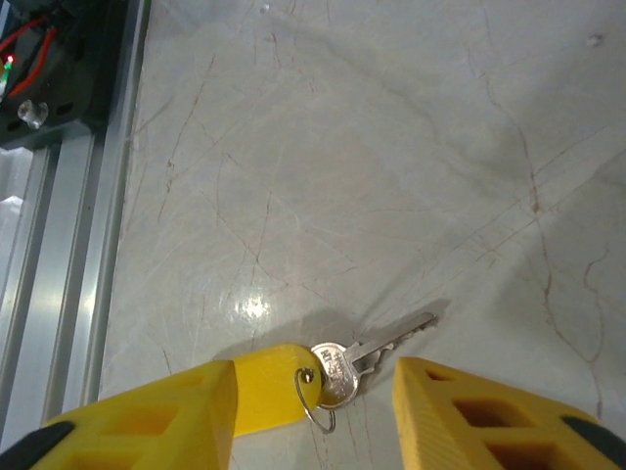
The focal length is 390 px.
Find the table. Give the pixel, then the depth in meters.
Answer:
(342, 146), 0.131 meters

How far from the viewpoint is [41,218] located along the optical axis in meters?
0.180

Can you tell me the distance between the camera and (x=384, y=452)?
10.0 centimetres

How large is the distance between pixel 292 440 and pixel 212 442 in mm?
36

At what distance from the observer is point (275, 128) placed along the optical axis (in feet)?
0.470

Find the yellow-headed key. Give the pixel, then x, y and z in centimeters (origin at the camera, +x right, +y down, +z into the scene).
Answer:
(342, 370), at (1.0, 3.8, 10.9)

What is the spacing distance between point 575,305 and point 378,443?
6.1cm

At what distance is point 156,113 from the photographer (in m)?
0.171

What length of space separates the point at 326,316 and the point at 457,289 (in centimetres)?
3.8

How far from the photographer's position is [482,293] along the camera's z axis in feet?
0.335

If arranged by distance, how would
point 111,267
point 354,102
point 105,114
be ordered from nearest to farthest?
point 354,102 → point 111,267 → point 105,114

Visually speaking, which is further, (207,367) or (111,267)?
(111,267)

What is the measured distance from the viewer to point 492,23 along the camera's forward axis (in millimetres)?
124

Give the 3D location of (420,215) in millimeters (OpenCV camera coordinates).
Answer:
(33, -6, 114)

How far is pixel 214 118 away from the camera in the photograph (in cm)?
15.6

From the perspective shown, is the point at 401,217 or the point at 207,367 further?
the point at 401,217

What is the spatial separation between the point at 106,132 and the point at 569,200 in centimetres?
18.8

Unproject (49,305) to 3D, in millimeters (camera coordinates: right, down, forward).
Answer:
(-110, 29, 162)

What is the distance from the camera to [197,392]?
0.246 feet
